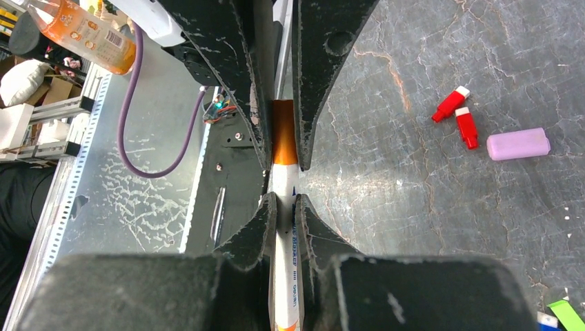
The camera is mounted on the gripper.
Teleop here, how wide is the lilac cap at 521,144 so I can set the jaws?
A. 2 centimeters
B. 1 centimeter
-> A.
How far is the lilac cap at 521,144 from me, looking through this camera?
A. 15 centimeters
B. 25 centimeters
C. 9 centimeters
D. 6 centimeters
-> B.
If I'm looking through this camera, how far away is the red-capped pen at 465,124?
A. 17 centimeters
B. 28 centimeters
-> B.
